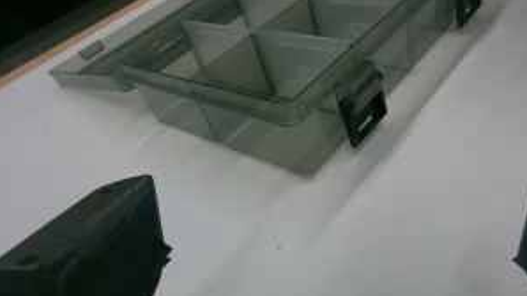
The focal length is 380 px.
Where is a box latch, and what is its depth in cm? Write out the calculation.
Location: (359, 96)
Endpoints: (356, 67), (366, 136)
Span in the image = √((366 - 356)² + (136 - 67)²) = 70 px
True span ≈ 3.1 cm
Depth = focal length × true span / span in the image = 380 × 3.1 / 70 = 16.8 cm
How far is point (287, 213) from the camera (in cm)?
16.7
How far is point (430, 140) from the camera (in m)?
0.18
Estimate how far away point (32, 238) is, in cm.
6.5
